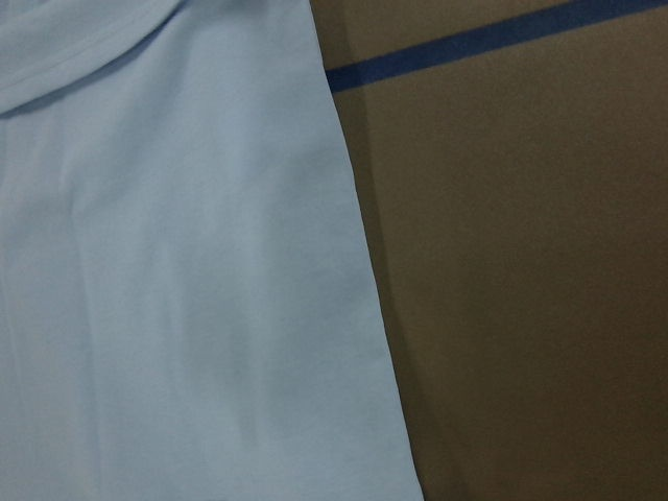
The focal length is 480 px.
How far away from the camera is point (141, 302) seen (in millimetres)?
219

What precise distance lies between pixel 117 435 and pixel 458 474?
0.503 feet

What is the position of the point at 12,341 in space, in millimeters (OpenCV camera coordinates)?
(-165, 47, 245)

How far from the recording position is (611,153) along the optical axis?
15.9cm

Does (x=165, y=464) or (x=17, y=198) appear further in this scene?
(x=17, y=198)

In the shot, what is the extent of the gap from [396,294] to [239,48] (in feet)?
0.40

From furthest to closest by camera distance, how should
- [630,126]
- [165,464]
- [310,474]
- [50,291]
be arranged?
[50,291]
[165,464]
[310,474]
[630,126]

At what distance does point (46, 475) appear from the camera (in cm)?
23.6

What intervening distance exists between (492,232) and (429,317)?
38mm

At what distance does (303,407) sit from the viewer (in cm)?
19.0

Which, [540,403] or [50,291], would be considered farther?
[50,291]

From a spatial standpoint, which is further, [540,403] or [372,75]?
[372,75]

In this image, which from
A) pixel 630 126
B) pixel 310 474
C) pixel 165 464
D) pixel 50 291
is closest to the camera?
pixel 630 126

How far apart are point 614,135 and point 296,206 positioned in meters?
0.12

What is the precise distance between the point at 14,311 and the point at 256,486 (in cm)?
15.5

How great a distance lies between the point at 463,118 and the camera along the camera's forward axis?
176 mm

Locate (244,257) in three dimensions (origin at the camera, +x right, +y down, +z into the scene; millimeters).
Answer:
(-37, 3, 199)

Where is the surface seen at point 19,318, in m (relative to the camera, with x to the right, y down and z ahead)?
(-0.160, 0.036, 0.244)

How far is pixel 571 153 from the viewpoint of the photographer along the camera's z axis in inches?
6.41

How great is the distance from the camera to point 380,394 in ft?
0.60

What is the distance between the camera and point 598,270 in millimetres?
159

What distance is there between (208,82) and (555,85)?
139mm

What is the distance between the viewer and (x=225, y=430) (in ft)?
0.67
